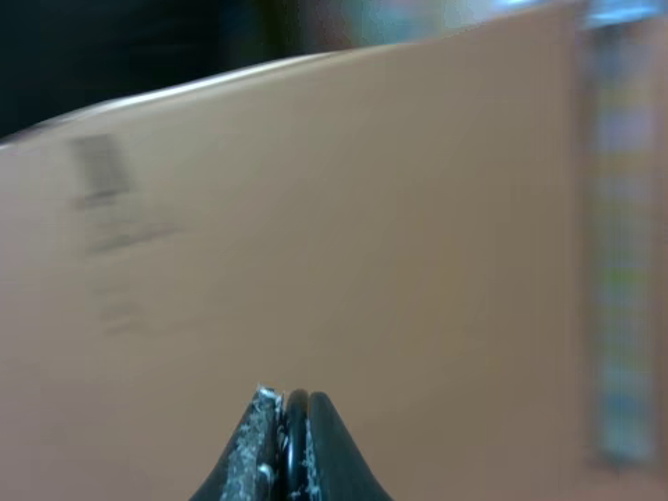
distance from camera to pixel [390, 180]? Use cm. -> 47.1 cm
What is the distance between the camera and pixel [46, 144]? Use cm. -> 36.8 cm
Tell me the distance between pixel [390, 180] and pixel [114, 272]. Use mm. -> 286 mm
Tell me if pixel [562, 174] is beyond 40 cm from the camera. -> yes
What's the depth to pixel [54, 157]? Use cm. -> 37.3 cm
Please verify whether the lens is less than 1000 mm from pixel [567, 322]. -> yes
